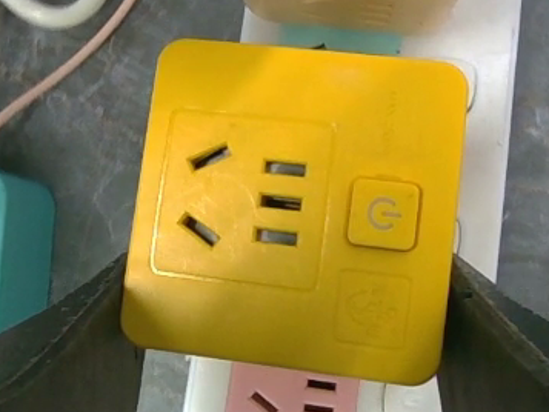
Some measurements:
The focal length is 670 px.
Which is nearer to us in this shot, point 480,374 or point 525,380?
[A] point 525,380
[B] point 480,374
[A]

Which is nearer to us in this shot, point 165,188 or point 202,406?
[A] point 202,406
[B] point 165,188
[B]

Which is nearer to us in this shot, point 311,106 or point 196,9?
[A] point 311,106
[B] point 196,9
[A]

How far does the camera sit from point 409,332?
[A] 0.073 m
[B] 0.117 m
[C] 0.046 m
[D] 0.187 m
[B]

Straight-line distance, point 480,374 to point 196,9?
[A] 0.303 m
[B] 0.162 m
[B]

